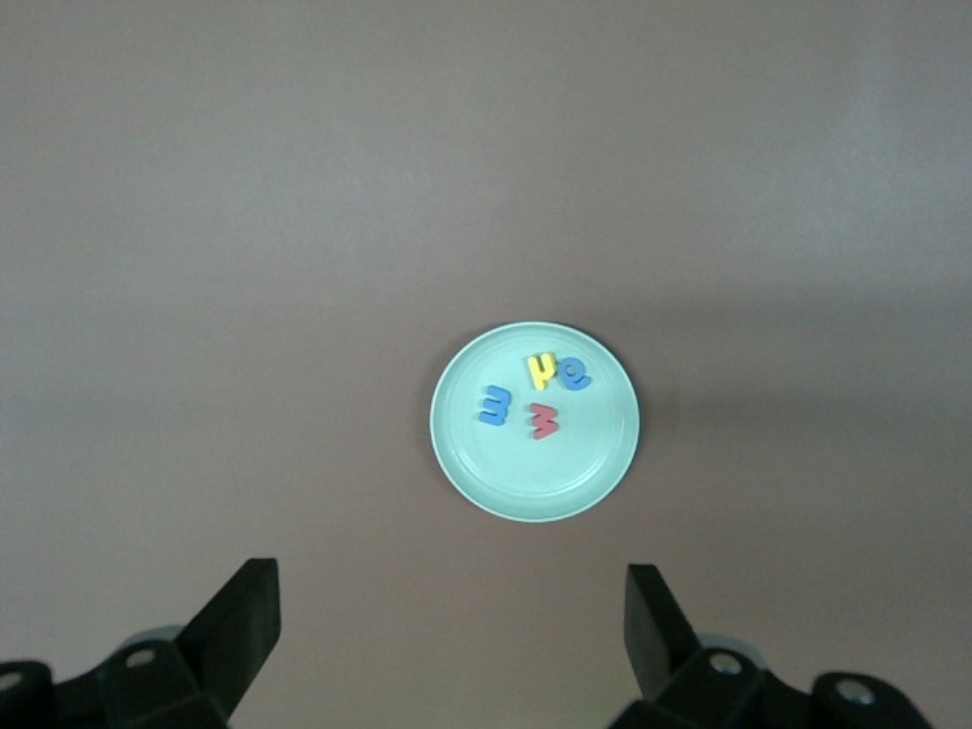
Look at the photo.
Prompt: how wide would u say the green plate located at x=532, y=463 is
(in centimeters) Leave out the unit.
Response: 19.9

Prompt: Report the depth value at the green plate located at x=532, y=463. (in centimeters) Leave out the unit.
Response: 58.9

